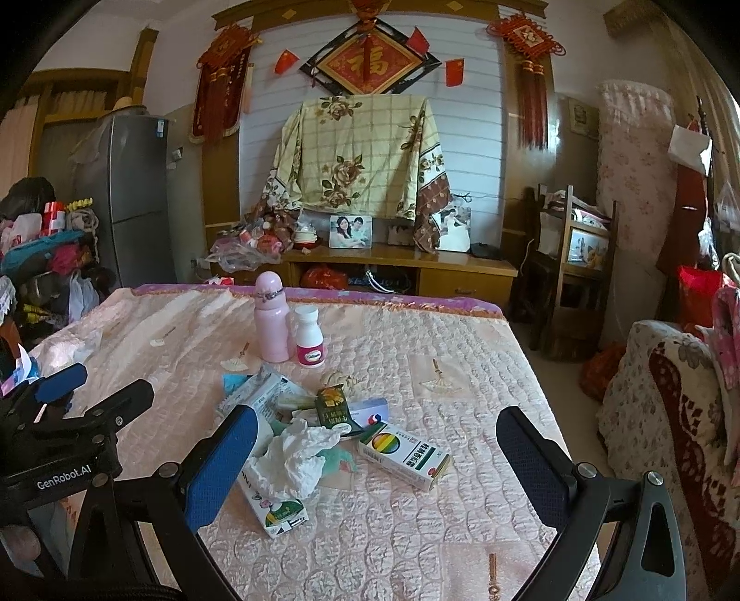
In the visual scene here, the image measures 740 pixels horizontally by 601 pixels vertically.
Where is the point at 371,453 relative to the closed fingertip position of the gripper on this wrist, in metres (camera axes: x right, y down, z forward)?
(-0.002, 0.112, 0.186)

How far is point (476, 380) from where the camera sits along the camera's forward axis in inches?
18.81

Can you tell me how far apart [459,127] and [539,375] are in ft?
4.807

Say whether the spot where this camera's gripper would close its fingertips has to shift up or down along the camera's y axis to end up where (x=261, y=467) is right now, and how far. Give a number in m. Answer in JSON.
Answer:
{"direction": "down", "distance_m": 0.106}

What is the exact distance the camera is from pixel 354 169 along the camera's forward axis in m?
1.437

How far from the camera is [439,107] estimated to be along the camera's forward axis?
129.9cm

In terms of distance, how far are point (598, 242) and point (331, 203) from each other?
1516mm

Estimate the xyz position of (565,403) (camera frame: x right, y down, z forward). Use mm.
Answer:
(835, 328, 999)

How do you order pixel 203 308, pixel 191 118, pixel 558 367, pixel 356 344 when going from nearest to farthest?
pixel 356 344 → pixel 203 308 → pixel 558 367 → pixel 191 118

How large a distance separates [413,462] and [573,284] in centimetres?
142.5

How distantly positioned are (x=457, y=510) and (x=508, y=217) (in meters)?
1.715

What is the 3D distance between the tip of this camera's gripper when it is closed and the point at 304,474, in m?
0.159

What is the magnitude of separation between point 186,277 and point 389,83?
2.069m

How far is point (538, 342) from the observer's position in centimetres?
136.9

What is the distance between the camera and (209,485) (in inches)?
2.59

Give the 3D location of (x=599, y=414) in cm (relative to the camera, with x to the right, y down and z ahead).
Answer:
(87.8, 33.6, 80.5)

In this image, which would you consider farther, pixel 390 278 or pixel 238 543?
pixel 390 278

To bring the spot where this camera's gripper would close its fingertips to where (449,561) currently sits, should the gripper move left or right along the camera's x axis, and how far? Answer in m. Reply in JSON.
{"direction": "right", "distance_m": 0.075}

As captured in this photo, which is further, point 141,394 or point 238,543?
point 238,543

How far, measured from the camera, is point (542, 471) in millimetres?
67

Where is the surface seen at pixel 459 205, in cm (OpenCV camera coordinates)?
(52.6, -73.7, 155.9)

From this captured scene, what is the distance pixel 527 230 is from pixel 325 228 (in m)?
1.253

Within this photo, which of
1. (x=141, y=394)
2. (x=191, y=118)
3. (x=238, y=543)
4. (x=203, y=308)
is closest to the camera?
(x=141, y=394)

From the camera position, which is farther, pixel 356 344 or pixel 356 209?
pixel 356 209

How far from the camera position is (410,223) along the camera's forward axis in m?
1.638

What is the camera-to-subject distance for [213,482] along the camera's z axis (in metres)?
0.068

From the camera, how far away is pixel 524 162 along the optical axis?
1.349 metres
